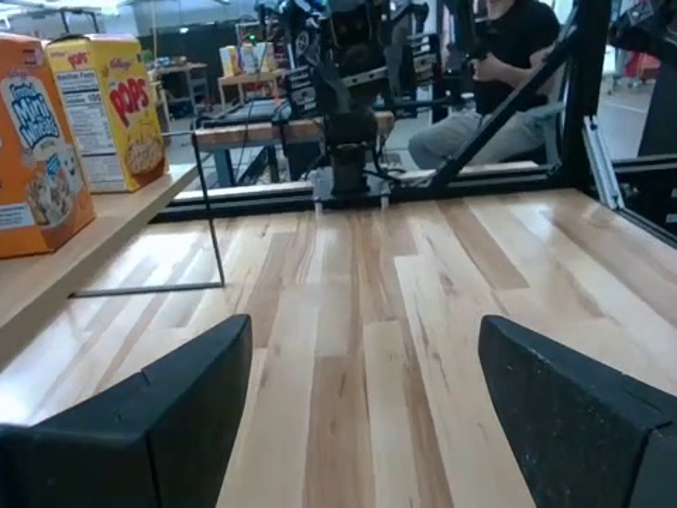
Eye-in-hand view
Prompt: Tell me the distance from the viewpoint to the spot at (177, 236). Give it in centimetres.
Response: 71.6 centimetres

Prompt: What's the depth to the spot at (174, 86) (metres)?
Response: 3.984 metres

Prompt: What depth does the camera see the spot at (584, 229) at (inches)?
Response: 23.6 inches

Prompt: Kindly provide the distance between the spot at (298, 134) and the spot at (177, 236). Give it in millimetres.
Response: 1125 millimetres

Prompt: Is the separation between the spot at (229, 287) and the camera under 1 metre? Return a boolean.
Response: true

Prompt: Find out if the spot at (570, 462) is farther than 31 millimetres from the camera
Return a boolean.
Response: true

